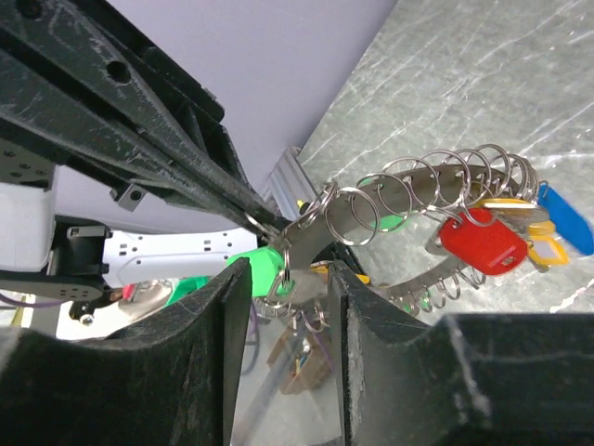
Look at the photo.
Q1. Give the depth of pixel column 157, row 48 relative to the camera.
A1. 16.7cm.

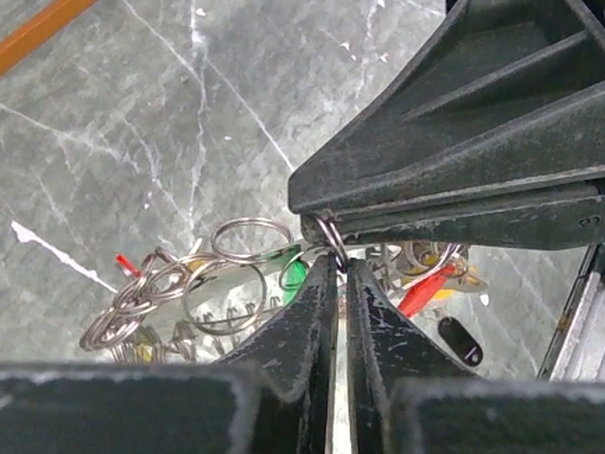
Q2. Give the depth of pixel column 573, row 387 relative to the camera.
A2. 3.3cm.

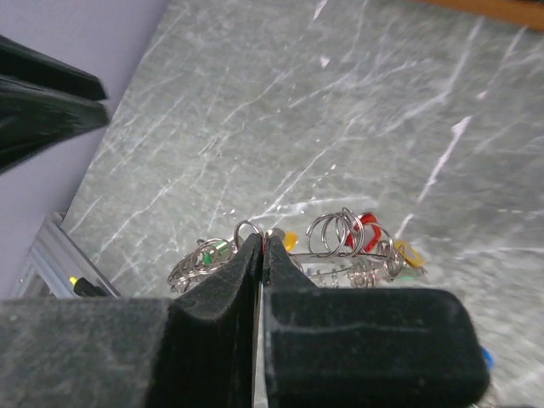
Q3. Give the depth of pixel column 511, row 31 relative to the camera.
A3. 32.9cm.

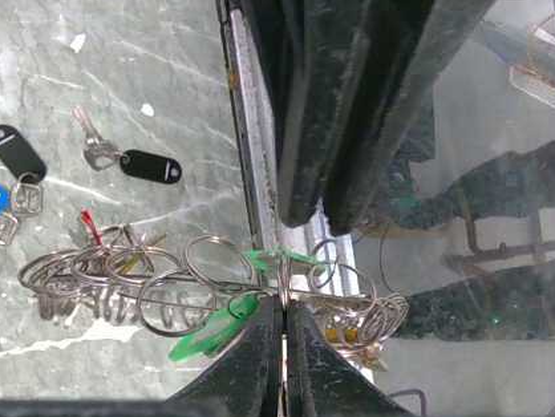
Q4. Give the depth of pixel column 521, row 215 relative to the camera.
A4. 61.1cm.

